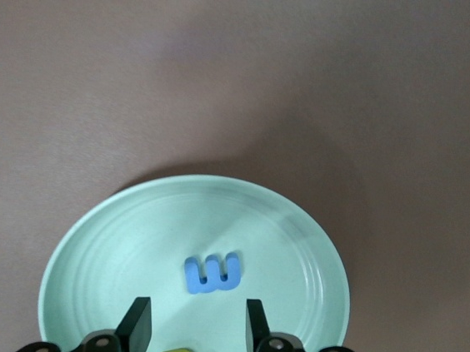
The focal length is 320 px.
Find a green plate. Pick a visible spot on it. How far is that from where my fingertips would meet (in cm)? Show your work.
Where the fingertips would meet: at (198, 325), depth ≈ 16.4 cm
Green plate: at (126, 251), depth ≈ 21.4 cm
Forward = object depth - fingertip depth = 21.4 - 16.4 = 5.0 cm
Right of the fingertips ≈ -5.1 cm
Down from the fingertips ≈ -3.0 cm
Total distance = √(forward² + right² + down²) = √(5.0² + (-5.1)² + (-3.0)²) = 7.7 cm
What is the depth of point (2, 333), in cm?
23.1
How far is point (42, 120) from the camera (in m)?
0.190
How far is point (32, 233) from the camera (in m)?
0.211
